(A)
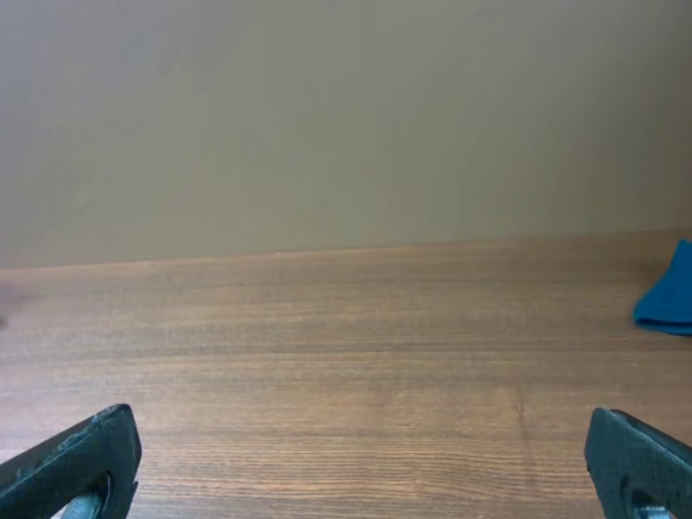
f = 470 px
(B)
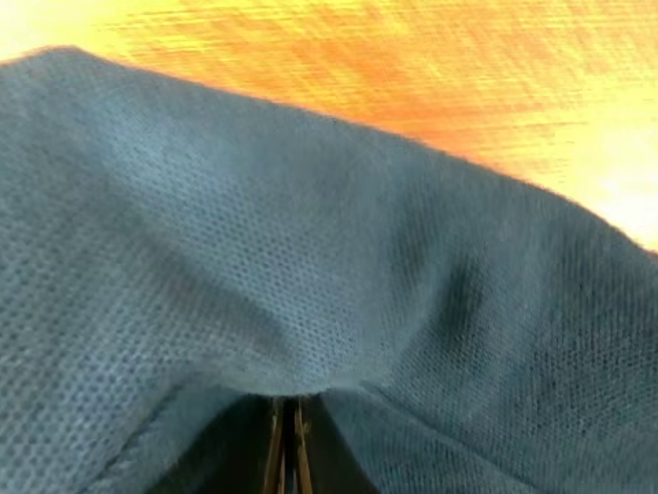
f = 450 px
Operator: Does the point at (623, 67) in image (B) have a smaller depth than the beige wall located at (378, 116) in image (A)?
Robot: Yes.
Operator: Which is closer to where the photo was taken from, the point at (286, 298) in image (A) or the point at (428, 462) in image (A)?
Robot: The point at (428, 462) in image (A).
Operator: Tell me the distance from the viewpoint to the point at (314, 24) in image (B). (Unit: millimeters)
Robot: Around 109 millimetres.
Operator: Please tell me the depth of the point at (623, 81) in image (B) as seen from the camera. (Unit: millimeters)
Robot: Around 126 millimetres.
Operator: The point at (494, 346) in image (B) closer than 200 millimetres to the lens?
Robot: Yes.
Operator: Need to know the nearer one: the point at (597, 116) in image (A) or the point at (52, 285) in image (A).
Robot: The point at (597, 116) in image (A).
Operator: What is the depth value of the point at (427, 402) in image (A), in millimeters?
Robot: Around 359 millimetres.
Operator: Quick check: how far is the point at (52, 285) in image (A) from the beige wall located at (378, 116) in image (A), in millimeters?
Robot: Around 486 millimetres.
